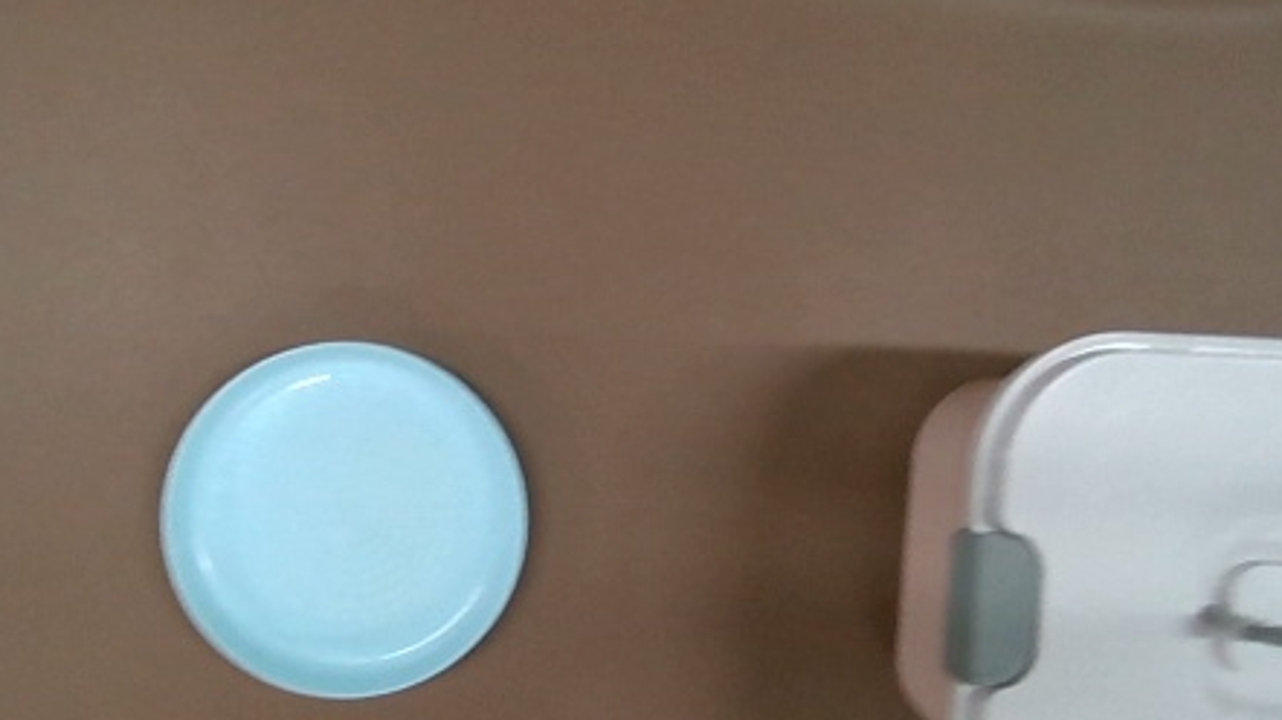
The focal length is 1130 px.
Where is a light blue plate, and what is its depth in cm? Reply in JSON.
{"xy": [346, 503], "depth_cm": 59.5}
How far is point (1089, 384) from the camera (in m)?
0.468
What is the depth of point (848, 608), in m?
0.628
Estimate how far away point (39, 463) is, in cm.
58.4
